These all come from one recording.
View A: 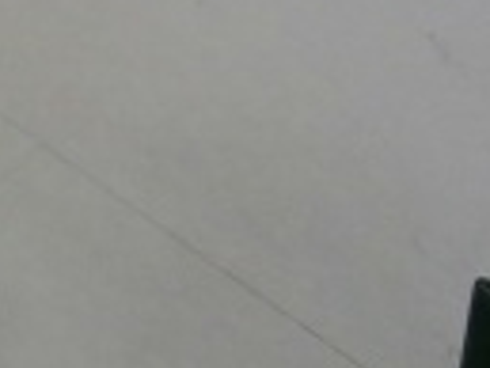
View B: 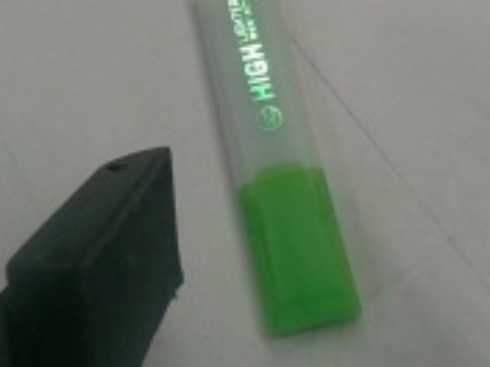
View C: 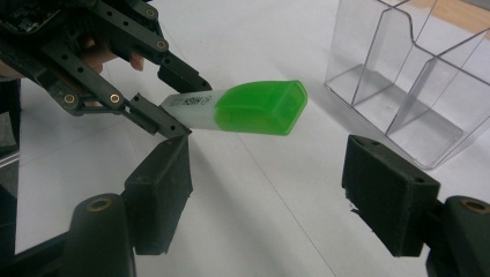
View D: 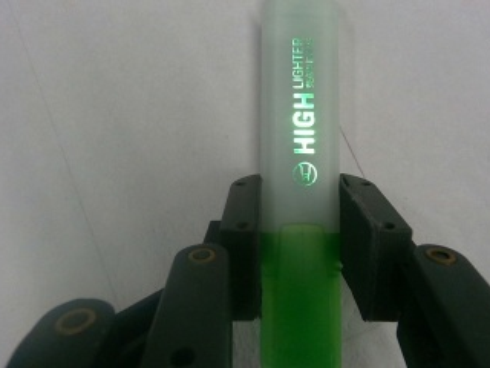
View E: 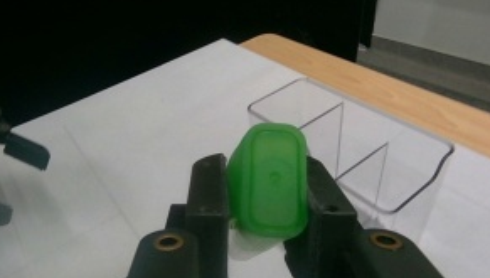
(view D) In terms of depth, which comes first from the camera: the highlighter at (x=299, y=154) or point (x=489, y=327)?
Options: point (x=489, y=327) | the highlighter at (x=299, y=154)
point (x=489, y=327)
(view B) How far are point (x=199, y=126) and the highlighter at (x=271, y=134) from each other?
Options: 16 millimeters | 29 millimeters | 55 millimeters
29 millimeters
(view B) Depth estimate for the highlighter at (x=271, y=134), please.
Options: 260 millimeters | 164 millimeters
164 millimeters
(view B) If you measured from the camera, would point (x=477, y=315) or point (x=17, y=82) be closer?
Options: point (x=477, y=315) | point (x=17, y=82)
point (x=477, y=315)
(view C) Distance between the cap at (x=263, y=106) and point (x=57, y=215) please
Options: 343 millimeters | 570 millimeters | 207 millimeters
207 millimeters
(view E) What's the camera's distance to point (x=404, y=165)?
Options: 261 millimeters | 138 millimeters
261 millimeters
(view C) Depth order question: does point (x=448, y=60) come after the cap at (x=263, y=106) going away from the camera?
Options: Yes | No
Yes
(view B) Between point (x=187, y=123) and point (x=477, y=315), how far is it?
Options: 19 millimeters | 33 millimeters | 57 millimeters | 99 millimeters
99 millimeters
